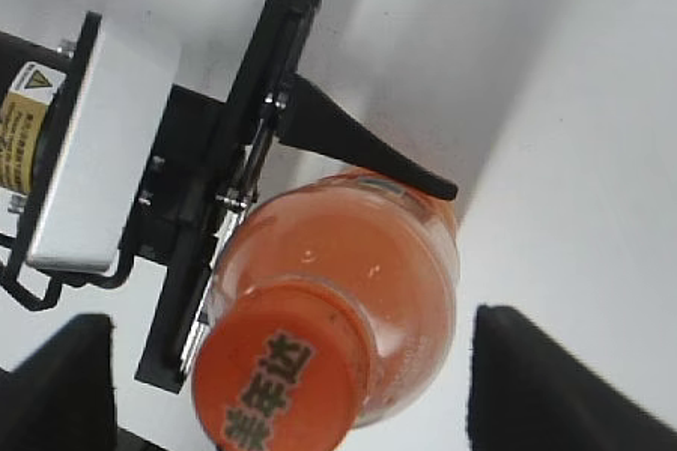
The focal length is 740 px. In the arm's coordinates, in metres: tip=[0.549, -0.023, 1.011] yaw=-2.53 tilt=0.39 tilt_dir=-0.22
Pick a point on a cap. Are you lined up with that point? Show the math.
Cap: at (280, 394)
Spot straight below the gripper: (293, 368)
Offset right in the image ≈ -0.002 m
Offset up in the image ≈ -0.005 m
Image right, in the arm's axes = (cos(yaw), sin(yaw)) = (cos(-2.53), sin(-2.53)) = (-0.819, -0.574)
Image up, in the arm's axes = (-sin(yaw), cos(yaw)) = (0.574, -0.819)
Move = offset right × image right + offset up × image up = -0.002 × (-0.819, -0.574) + (-0.005) × (0.574, -0.819) = (-0.001, 0.005) m
Target = tip + move = (0.549, -0.023) + (-0.001, 0.005) = (0.548, -0.018) m
Distance to move = √((-0.001)² + 0.005²) = 0.005 m
Lined up (within 0.02 m)? 0.005 < 0.02, so yes
